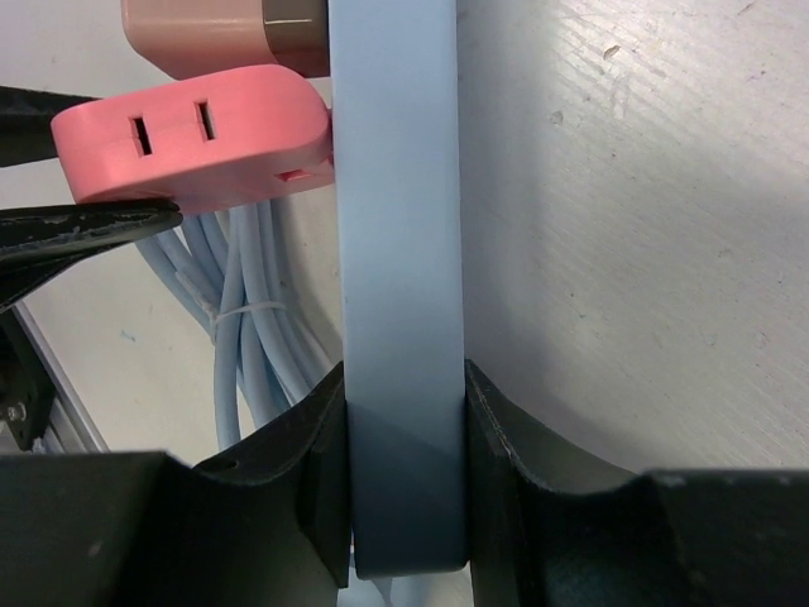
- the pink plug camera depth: 97 mm
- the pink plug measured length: 54 mm
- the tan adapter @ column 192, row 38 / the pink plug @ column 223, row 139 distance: 30 mm
